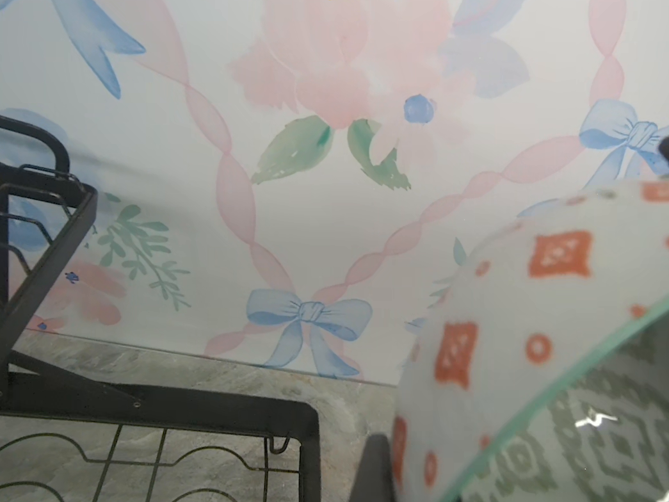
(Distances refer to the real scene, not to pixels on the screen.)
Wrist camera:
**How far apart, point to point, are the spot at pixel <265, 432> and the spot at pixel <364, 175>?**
Estimated: 9.7 inches.

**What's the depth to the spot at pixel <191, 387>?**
19.6 inches, roughly.

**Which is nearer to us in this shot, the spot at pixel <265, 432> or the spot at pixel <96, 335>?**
Going with the spot at pixel <265, 432>.

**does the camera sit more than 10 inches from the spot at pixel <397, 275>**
yes

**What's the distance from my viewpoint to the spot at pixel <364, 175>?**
Approximately 16.9 inches.

